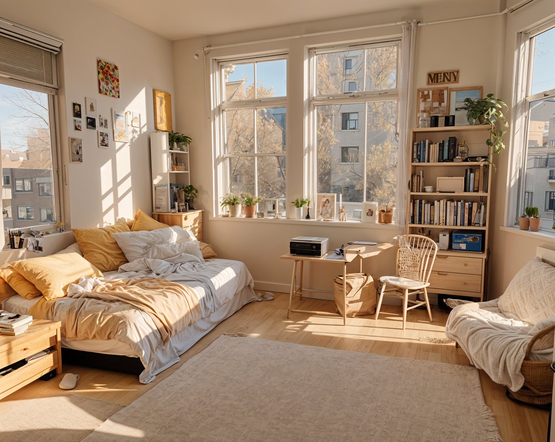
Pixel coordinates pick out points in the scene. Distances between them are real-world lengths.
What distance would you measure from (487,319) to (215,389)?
203cm

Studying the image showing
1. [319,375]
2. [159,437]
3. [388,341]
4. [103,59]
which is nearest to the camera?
[159,437]

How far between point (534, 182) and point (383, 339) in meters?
1.97

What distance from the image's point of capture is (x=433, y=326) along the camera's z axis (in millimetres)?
3885

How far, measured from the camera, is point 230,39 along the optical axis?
502cm

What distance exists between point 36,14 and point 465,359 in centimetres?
454

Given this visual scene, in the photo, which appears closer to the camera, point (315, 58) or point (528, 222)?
point (528, 222)

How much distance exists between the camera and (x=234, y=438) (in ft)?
7.39

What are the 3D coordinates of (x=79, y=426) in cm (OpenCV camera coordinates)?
(-113, 117, 236)

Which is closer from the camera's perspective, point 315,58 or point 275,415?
point 275,415

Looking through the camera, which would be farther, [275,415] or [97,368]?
[97,368]

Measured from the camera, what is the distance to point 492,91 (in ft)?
13.4

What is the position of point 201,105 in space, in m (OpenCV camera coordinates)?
(-0.96, -1.46, 5.24)

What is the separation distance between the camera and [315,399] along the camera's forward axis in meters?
2.63

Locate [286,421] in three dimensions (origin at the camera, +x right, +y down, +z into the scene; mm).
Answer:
(52, 1165, 2402)

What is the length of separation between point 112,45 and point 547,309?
4623 millimetres

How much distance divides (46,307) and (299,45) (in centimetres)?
367

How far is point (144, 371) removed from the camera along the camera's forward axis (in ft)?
9.51

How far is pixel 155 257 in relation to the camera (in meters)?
4.15

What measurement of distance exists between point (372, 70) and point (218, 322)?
3.15 metres

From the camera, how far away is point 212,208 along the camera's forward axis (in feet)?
17.4

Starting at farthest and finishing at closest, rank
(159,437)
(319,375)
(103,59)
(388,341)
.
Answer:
(103,59), (388,341), (319,375), (159,437)

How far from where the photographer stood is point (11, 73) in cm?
339
